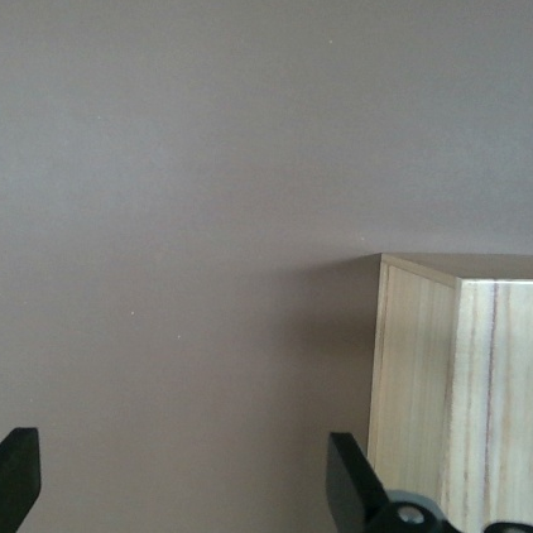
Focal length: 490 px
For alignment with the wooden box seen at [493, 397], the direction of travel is right.
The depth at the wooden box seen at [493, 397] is 41.0 cm.
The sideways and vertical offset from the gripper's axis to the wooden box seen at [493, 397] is 24.5 cm to the right and 6.2 cm down.
